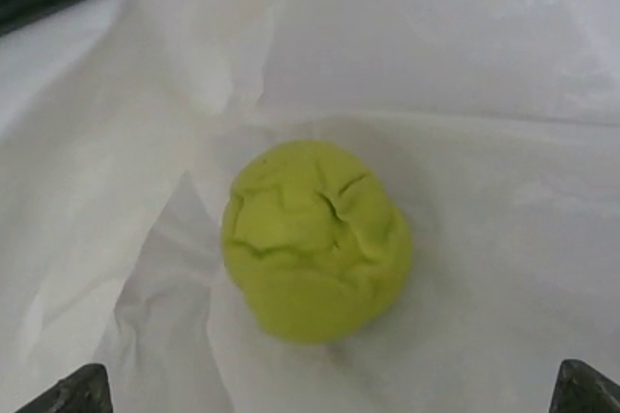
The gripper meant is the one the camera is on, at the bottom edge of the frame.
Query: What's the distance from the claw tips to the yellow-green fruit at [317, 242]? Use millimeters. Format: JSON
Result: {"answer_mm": 107}
